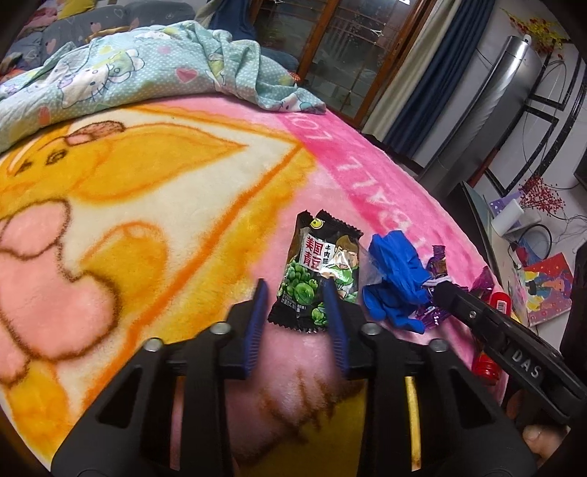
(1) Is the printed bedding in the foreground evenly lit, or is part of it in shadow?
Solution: Partly in shadow
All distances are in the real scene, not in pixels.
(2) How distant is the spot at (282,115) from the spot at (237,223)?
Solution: 221 mm
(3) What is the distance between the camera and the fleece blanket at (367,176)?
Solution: 255 mm
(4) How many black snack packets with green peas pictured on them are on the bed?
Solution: Just one
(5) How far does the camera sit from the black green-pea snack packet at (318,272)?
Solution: 118 mm
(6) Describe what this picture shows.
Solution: A black gripper reaches over a bed with a colourful cartoon-print cover, where a few small packets and wrappers lie, with a folded light blue patterned blanket and a room behind.
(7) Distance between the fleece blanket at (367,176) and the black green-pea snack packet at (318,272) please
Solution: 180 mm
